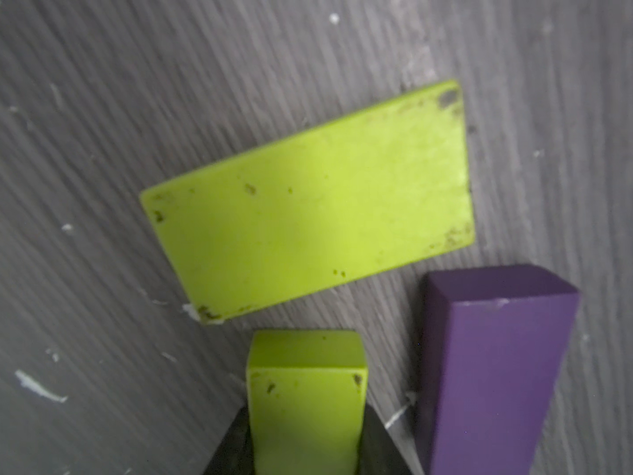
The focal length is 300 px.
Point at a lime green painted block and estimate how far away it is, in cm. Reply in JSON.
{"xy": [306, 368], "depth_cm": 7.2}
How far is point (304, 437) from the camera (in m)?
0.080
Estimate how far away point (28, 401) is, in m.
0.094
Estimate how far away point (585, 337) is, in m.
0.086
